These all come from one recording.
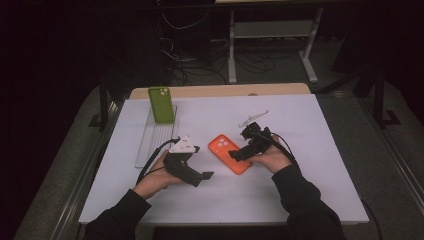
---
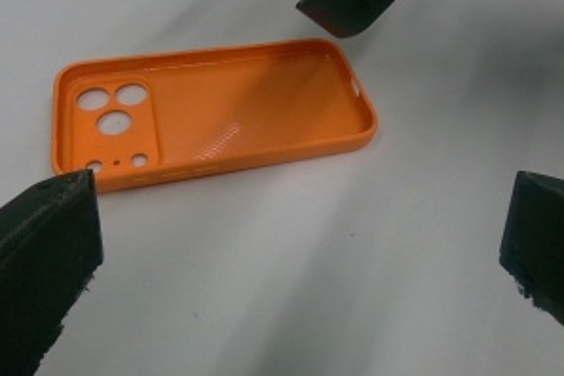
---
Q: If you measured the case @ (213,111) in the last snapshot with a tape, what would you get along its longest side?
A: 0.160 m
